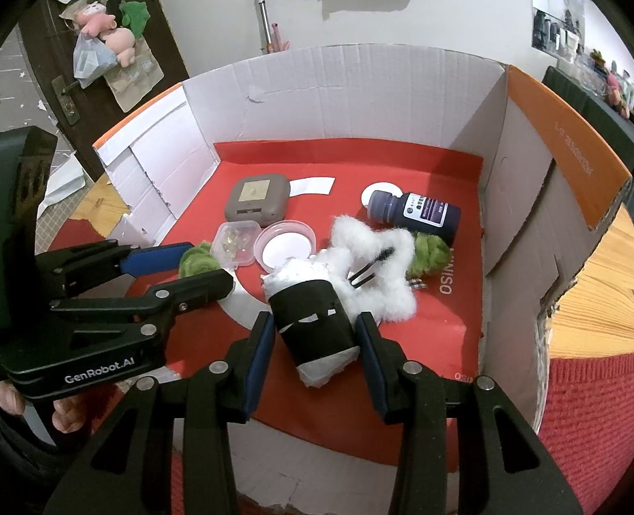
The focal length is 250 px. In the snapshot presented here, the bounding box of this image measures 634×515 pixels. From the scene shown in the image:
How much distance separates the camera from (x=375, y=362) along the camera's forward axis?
0.264 ft

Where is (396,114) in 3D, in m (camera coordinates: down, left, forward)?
(-0.105, -0.059, 0.159)

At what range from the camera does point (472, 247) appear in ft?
0.474

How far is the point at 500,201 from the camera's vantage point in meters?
0.130

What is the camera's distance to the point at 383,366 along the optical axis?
77mm

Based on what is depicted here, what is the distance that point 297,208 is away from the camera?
0.641ft

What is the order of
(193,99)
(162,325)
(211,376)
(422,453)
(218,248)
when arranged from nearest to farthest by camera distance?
(422,453)
(211,376)
(162,325)
(218,248)
(193,99)

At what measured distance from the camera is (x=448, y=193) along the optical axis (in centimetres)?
17.1

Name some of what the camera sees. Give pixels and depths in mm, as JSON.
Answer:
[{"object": "white fluffy star-shaped wad", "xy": [376, 276], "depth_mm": 124}, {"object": "black-wrapped roll", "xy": [313, 325], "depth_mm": 107}, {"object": "dark bottle", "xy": [417, 209], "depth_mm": 138}]

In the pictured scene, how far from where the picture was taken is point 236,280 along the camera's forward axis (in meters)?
0.165

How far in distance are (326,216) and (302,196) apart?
0.032 m

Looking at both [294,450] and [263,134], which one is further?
[263,134]

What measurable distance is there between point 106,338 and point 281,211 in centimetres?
14.2

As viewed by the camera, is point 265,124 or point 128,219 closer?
point 128,219

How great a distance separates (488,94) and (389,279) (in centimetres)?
14.2

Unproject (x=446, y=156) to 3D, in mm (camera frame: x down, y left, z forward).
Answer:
(-78, -100, 165)

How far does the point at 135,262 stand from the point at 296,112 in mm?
170

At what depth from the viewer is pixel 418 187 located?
0.590ft
